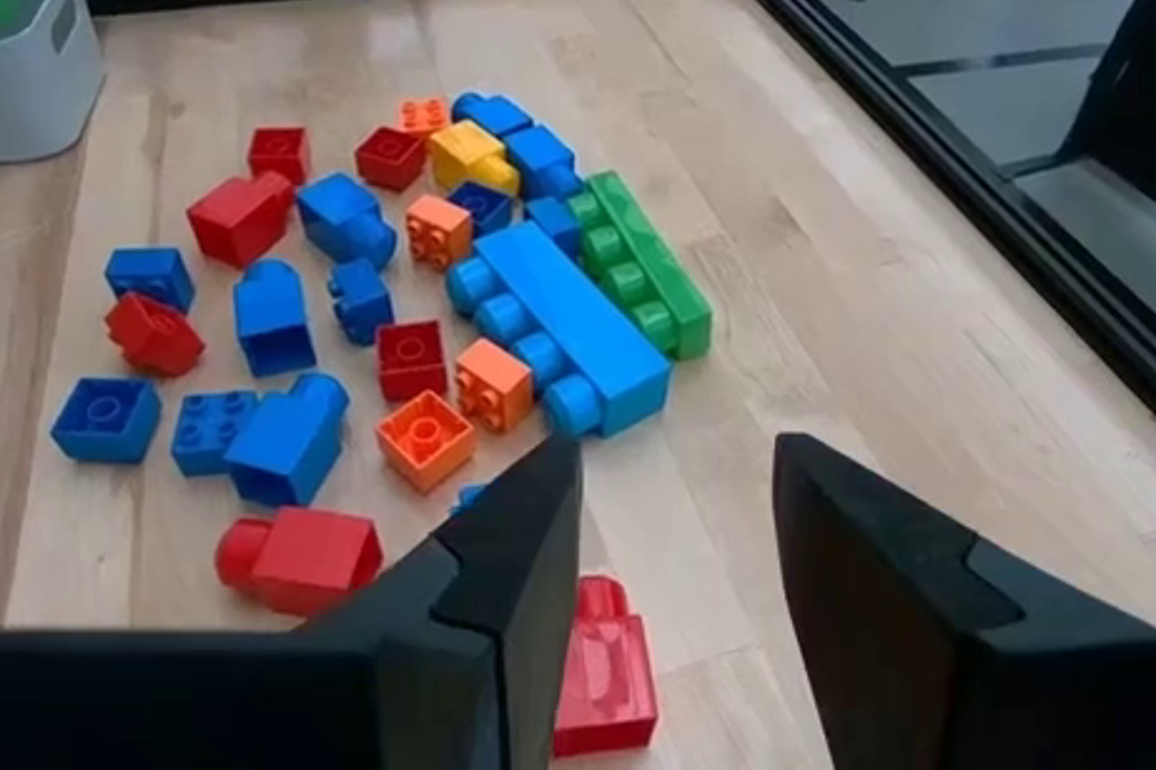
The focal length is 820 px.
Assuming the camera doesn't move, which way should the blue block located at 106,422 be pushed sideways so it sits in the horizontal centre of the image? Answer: Right
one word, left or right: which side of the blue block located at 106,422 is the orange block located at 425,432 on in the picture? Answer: Right
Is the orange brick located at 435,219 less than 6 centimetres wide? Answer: Yes
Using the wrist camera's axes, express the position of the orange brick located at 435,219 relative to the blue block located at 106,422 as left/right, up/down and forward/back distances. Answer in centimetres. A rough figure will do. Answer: 13 centimetres to the right; 10 centimetres up; 9 centimetres forward
